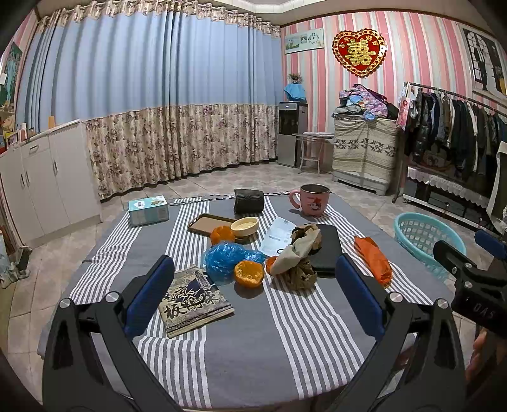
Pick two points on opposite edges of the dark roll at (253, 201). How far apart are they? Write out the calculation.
Real size ≈ 7.4 cm
Endpoints: (235, 201), (264, 202)
Size in the image = √((264 − 235)² + (202 − 201)²) = 29 px
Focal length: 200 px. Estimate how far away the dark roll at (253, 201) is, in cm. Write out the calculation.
Depth = focal length × real size ÷ size in the image = 200 × 7.4 ÷ 29 = 51.0 cm
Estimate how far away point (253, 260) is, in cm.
32.0
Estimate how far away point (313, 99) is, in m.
2.644
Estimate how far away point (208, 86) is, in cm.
221.9
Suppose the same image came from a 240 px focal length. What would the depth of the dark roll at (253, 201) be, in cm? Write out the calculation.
Depth = focal length × real size ÷ size in the image = 240 × 7.4 ÷ 29 = 61.2 cm
